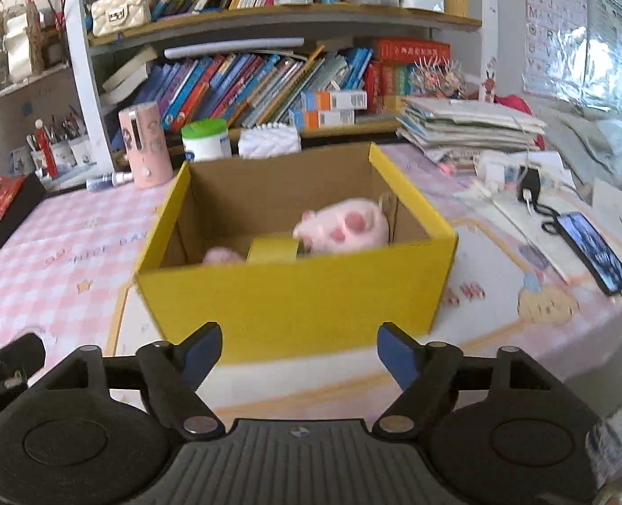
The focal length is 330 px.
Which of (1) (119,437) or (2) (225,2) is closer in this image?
(1) (119,437)

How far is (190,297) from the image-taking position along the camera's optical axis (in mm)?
235

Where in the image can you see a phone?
(595,251)

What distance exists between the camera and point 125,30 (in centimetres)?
50.0

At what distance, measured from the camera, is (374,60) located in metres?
0.744

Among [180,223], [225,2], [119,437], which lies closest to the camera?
[119,437]

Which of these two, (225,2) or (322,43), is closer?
(225,2)

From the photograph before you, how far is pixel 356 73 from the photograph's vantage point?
74.2cm

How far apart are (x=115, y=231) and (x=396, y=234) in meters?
0.446

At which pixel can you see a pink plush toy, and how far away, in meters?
(346, 224), 0.354 meters

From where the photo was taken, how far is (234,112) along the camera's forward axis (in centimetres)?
73.7

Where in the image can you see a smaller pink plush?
[221,256]

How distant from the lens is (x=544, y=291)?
35.1cm

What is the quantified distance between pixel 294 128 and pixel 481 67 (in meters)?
0.530

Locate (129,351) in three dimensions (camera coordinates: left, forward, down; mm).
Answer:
(190, 304, 106)

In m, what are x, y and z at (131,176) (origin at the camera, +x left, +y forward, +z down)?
(0.393, 0.645, -0.167)

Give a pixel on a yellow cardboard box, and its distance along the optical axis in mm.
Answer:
(301, 305), 256 mm

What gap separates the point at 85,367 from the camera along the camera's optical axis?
0.228 ft

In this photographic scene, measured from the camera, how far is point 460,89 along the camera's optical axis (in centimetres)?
76.4

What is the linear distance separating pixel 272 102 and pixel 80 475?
2.652 feet

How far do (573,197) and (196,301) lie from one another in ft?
2.246
